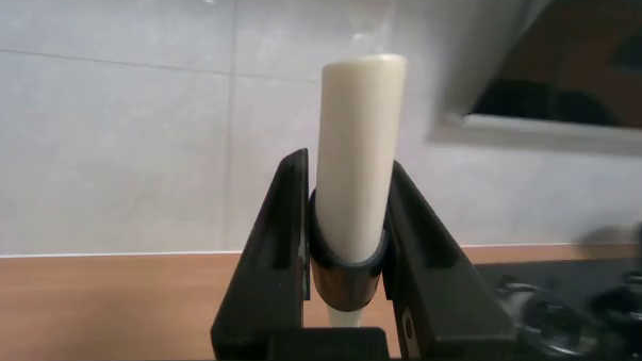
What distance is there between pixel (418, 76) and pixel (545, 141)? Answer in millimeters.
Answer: Approximately 388 mm
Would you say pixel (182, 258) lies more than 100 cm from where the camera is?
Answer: No
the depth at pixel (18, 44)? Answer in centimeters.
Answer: Approximately 47.3 cm
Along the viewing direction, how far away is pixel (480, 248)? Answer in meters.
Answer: Approximately 0.919 m
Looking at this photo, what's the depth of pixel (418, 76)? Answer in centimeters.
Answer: Approximately 64.7 cm
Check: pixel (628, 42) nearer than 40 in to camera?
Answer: Yes
